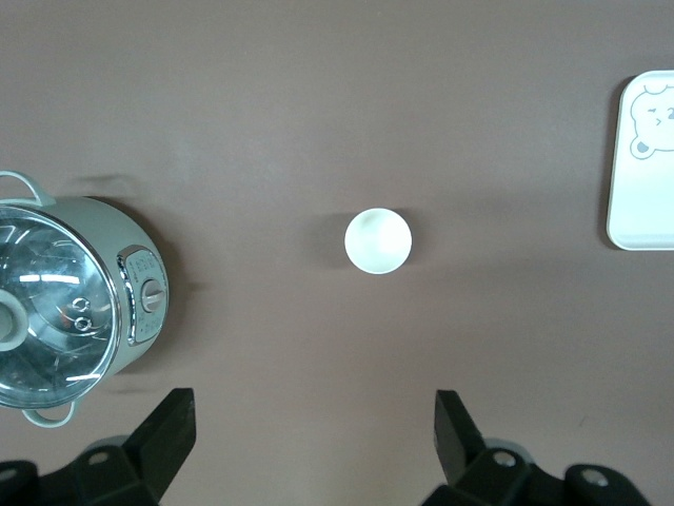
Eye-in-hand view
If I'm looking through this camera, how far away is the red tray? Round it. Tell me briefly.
I don't see any red tray in this image.
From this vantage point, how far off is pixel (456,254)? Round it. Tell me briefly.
From the lens, pixel (456,254) is about 56 cm away.
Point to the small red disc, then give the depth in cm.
I can't tell, because I don't see any small red disc.
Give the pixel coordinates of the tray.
(642,179)
